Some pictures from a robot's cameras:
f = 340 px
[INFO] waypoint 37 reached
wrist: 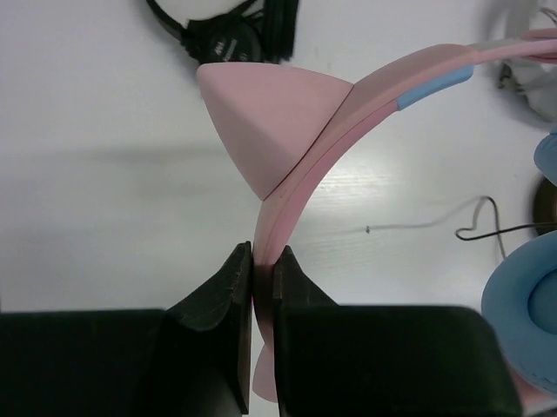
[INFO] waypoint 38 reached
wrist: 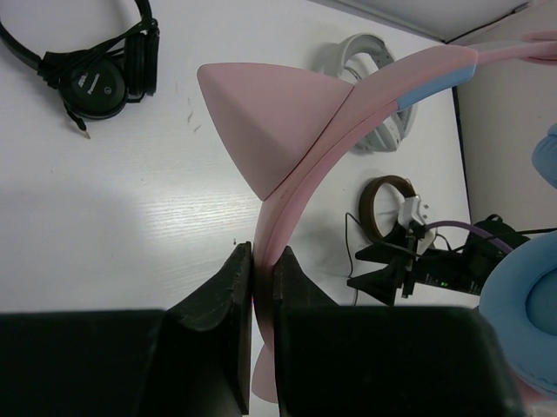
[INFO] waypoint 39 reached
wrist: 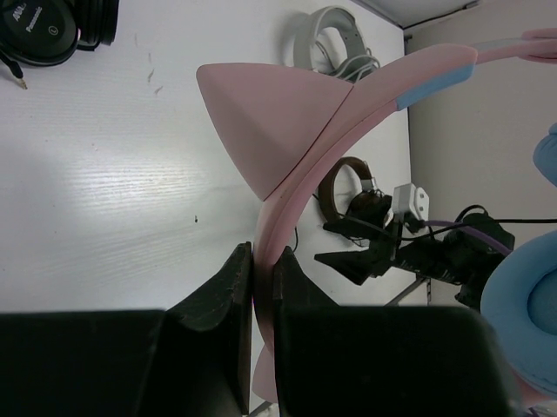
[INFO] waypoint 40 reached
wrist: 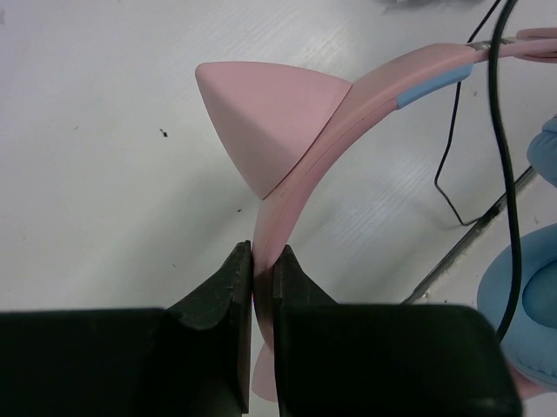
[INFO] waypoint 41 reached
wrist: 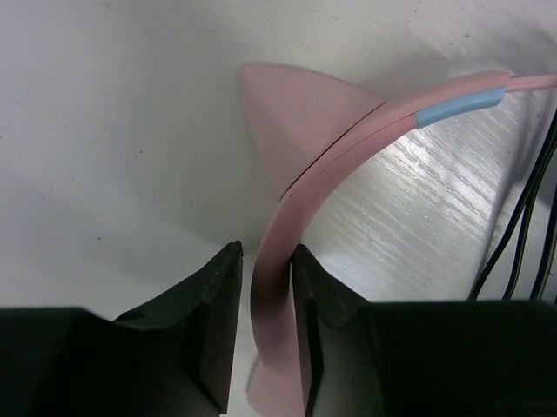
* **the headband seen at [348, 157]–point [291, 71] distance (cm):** 4.2
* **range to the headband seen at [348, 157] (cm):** 10.2
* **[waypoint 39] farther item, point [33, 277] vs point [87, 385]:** point [33, 277]
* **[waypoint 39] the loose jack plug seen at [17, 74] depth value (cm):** 28.7
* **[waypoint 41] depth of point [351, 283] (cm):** 15.7
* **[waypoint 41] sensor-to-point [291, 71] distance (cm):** 12.1
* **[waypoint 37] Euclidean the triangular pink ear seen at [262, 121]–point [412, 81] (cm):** 4.5
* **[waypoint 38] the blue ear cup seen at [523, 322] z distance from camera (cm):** 16.1
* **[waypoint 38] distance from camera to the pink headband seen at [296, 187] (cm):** 10.6
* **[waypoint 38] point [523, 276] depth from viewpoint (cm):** 17.2
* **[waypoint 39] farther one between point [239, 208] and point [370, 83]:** point [239, 208]
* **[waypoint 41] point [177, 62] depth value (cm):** 12.8
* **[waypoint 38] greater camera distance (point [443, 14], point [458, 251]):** point [443, 14]
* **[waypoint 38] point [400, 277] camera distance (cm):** 48.4
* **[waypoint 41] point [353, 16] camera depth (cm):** 11.8
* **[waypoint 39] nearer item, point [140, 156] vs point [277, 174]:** point [277, 174]
